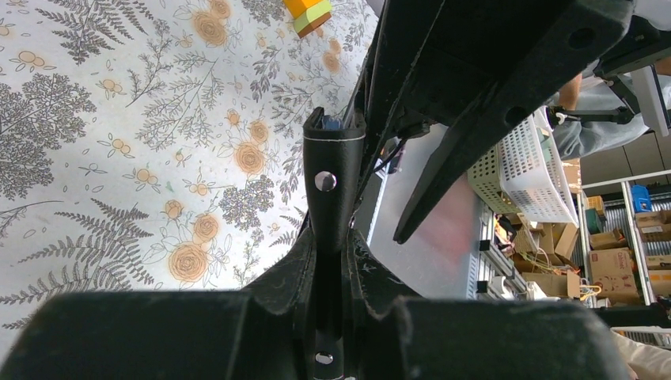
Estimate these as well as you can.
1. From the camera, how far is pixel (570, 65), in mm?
approximately 120 millimeters
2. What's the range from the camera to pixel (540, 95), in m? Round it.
approximately 0.13 meters
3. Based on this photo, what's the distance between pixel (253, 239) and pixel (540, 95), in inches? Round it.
approximately 14 inches
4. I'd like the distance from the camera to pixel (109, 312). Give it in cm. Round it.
approximately 3 centimeters
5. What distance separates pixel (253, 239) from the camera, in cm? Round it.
approximately 41 centimeters
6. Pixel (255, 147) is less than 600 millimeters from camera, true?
yes
